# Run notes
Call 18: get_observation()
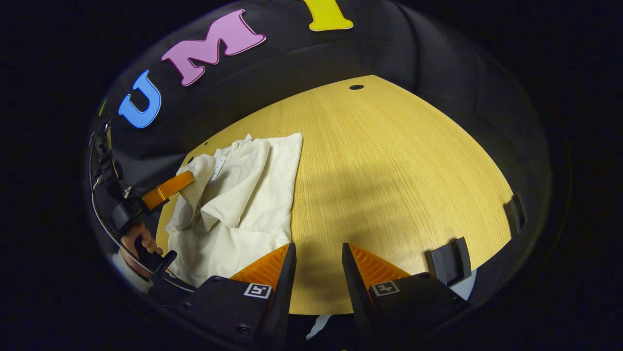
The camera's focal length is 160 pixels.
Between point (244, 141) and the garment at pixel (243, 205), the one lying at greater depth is point (244, 141).
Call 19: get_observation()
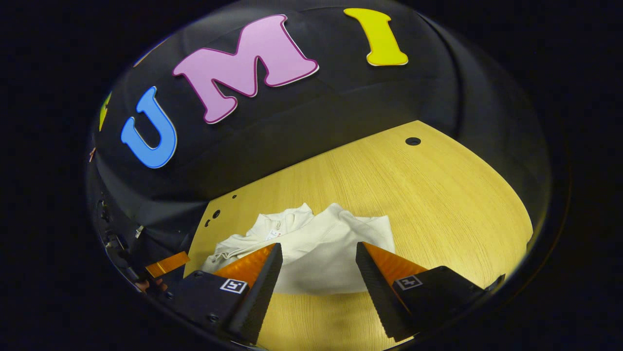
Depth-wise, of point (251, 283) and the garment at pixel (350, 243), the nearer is point (251, 283).
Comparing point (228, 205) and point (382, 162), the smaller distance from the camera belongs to point (382, 162).
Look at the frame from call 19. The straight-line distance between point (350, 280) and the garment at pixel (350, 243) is 7.9 centimeters.
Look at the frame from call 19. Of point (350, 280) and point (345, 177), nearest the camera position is point (350, 280).
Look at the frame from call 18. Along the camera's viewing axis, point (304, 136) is 37.3 centimeters out.
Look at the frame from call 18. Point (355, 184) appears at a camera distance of 24.5 centimeters.
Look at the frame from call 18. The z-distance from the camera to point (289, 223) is 23.5 centimeters.
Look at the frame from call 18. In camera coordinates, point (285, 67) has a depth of 44.2 centimeters.
